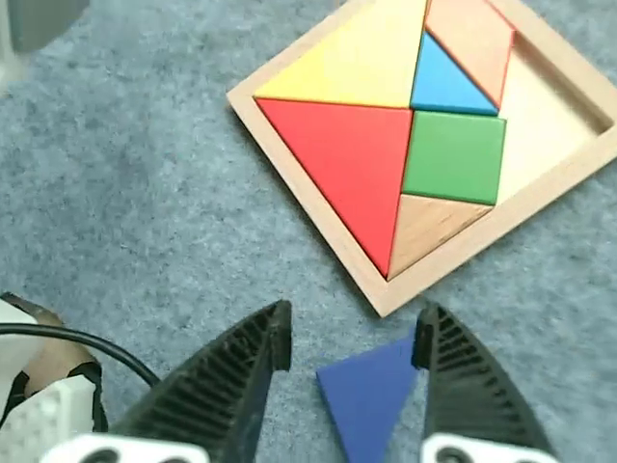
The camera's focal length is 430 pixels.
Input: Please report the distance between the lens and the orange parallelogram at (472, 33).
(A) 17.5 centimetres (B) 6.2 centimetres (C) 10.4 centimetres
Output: A
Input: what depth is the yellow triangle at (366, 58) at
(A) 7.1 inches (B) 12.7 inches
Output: A
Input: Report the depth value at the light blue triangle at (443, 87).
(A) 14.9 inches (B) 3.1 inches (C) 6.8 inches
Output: C
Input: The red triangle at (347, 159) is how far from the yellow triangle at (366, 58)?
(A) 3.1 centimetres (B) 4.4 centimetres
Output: B
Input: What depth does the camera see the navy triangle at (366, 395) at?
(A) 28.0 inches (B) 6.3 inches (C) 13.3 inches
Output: B
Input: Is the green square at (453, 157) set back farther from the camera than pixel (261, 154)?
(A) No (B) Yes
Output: A
